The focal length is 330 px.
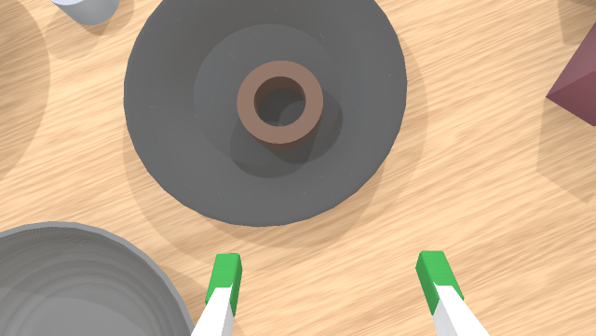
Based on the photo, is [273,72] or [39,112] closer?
[273,72]

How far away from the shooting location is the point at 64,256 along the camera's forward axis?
7.98 inches

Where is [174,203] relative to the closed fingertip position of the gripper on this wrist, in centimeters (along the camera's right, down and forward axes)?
(-9.4, -1.2, 9.2)

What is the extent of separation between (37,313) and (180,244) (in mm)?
97

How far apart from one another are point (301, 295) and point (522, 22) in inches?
9.23

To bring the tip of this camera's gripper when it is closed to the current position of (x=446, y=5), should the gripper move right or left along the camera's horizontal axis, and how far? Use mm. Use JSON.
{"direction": "right", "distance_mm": 91}

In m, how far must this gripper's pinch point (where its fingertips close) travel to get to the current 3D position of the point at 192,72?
0.165

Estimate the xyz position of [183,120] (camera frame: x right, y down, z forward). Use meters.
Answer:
(-0.076, -0.031, 0.221)

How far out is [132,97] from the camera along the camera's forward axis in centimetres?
21.1

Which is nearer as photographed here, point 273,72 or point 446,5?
point 273,72

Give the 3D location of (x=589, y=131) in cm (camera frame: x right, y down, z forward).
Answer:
(18.7, -2.4, 21.4)

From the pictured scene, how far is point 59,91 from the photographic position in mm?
237

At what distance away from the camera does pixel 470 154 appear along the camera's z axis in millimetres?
215

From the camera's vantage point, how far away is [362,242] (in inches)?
8.28

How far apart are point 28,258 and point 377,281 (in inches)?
8.30

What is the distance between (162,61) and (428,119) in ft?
0.590

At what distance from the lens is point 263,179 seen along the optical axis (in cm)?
21.1

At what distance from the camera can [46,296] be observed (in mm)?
210

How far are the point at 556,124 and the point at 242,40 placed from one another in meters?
0.215

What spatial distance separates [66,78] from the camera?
0.238m

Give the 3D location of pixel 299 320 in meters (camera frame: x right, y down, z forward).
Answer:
(0.001, 0.094, 0.205)

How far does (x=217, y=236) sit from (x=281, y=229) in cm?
4.2

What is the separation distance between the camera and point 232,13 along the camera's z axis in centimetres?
23.0
